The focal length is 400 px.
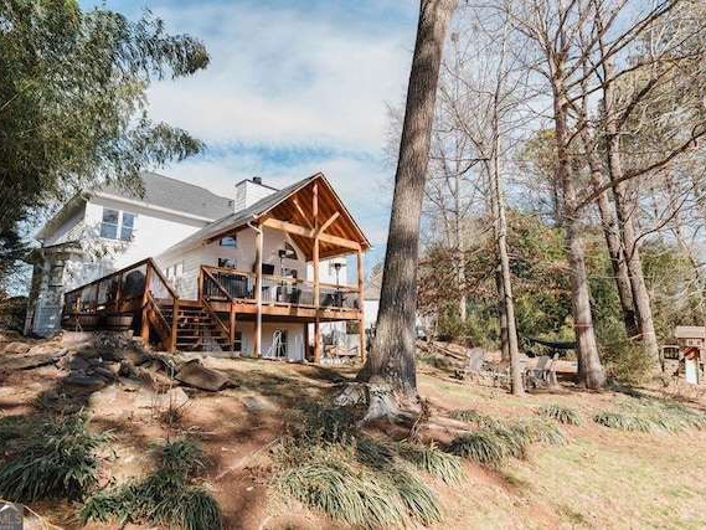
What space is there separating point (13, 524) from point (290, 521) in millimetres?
1559

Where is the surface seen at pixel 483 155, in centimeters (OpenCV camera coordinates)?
(299, -252, 924)

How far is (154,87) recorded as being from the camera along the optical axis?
960cm

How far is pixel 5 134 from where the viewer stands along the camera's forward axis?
17.0ft

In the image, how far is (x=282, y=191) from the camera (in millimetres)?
14084

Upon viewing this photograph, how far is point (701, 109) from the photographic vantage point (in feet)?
28.0

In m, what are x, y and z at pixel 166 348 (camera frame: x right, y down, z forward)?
(-4.30, 1.92, 9.00)

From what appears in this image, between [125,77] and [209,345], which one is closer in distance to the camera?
[125,77]

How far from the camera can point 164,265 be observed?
51.6ft

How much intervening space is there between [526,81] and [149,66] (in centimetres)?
800

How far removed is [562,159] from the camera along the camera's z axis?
29.7ft

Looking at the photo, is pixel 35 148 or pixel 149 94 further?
pixel 149 94

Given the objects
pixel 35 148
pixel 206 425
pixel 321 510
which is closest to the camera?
pixel 321 510

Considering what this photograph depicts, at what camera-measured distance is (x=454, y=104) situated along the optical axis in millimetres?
10109

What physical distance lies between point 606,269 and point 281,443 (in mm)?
19819

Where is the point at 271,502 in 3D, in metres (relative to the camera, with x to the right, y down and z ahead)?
(-0.59, 1.70, 2.82)

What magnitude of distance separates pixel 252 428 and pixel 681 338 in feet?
41.2

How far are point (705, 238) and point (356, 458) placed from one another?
13.1 meters

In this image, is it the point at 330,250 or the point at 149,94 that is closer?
the point at 149,94

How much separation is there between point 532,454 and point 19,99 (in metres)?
7.78

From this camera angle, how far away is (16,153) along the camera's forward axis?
5776 millimetres

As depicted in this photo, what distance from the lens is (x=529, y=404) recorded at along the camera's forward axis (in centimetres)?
711

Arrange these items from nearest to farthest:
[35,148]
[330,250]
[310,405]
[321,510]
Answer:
[321,510], [310,405], [35,148], [330,250]
